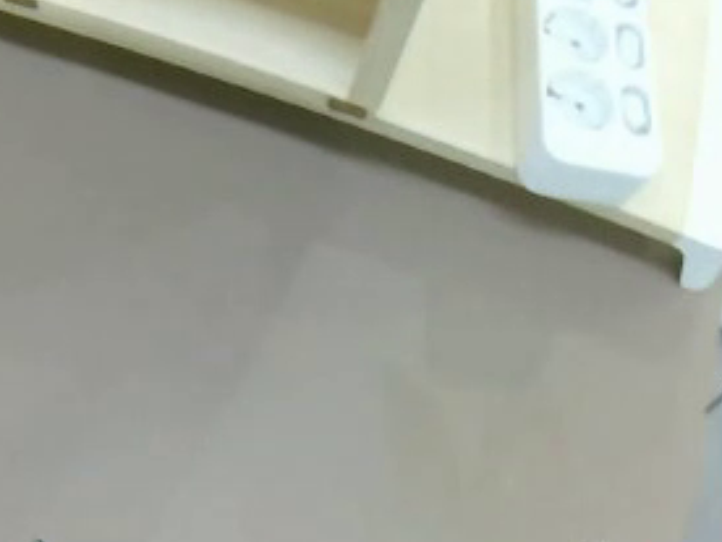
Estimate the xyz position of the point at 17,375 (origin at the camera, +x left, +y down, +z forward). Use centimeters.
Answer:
(18.4, 5.6, 48.2)

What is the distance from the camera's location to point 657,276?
1.883 feet

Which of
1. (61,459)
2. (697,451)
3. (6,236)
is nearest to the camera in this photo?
(61,459)

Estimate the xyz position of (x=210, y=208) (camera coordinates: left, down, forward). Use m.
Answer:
(0.085, -0.036, 0.534)

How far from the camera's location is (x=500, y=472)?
515 millimetres

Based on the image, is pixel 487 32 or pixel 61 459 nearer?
pixel 61 459

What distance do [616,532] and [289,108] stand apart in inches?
12.37

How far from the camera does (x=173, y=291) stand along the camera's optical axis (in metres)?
0.51

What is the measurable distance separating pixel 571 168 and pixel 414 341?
5.14 inches

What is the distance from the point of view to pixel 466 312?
0.54 metres

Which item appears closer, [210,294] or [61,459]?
[61,459]

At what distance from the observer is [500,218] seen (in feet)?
1.86

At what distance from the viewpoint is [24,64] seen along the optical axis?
21.35 inches

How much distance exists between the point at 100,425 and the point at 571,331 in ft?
0.90

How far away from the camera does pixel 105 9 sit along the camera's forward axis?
48.4 centimetres

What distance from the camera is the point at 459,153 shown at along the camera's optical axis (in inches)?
20.54

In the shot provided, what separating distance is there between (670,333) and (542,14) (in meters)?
0.21

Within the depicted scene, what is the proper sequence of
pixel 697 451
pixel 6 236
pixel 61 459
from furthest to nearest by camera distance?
pixel 697 451 → pixel 6 236 → pixel 61 459

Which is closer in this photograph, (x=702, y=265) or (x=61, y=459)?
(x=61, y=459)

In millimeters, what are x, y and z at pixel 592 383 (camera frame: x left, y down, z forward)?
(-136, 65, 542)

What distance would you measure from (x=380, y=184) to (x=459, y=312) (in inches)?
3.49

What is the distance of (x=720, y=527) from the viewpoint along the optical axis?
150.8 centimetres

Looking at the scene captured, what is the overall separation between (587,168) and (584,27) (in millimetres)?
87
